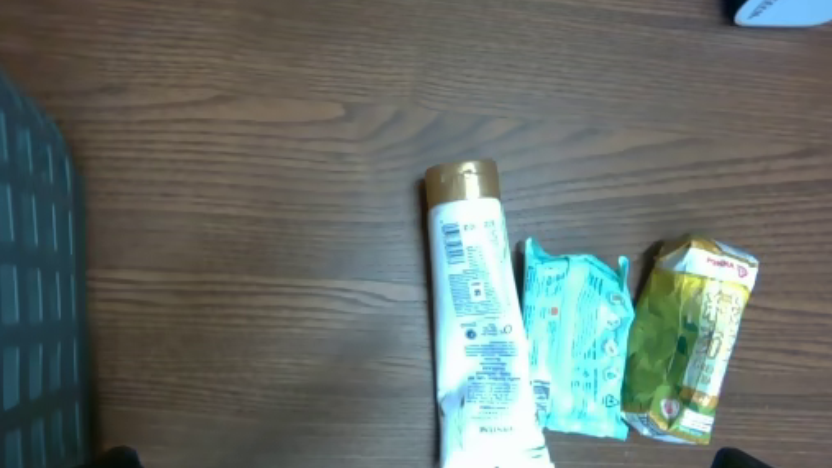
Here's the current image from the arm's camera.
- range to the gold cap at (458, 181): 33.3 centimeters.
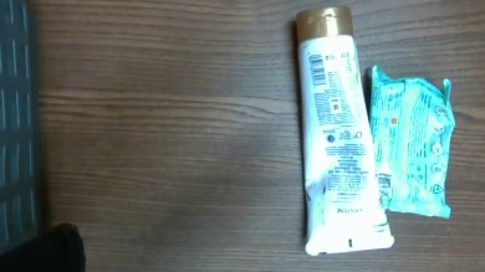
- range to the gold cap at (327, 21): 33.1 centimeters.
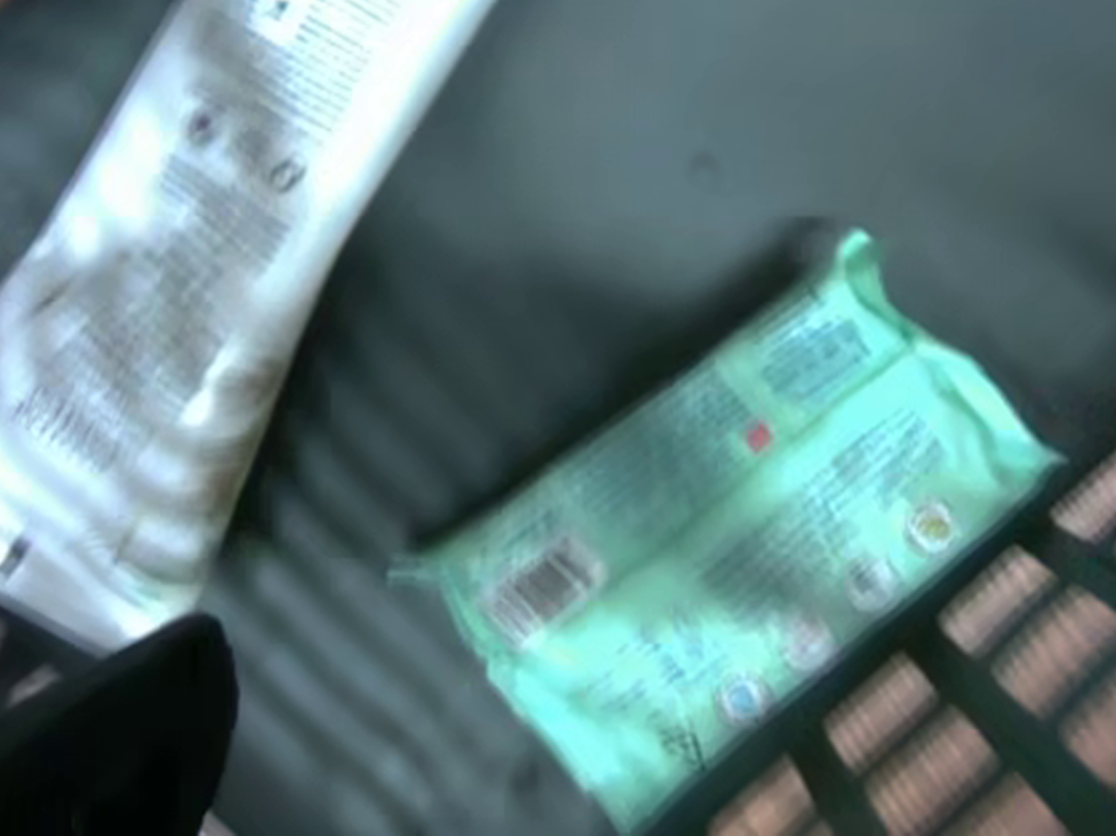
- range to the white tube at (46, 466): 17.1 centimeters.
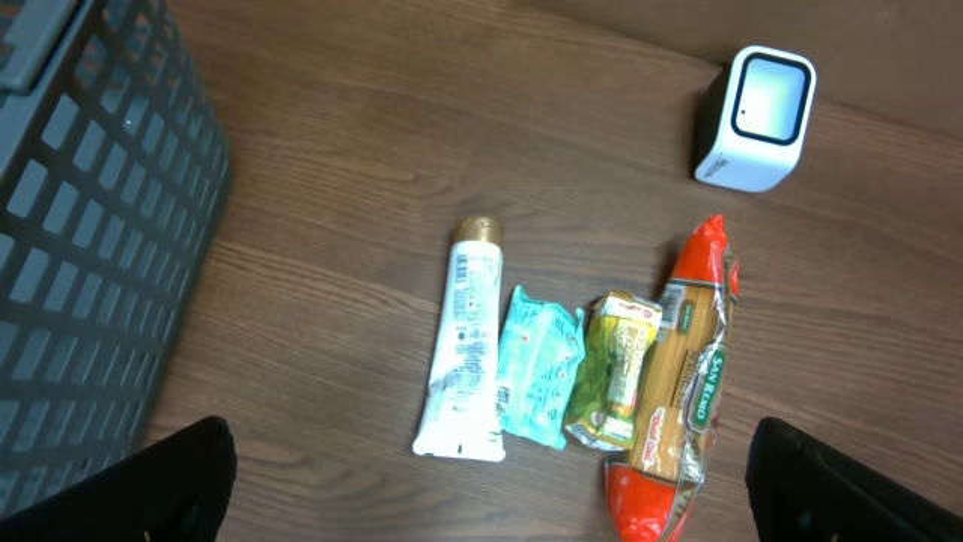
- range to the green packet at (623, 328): 42.8 centimeters.
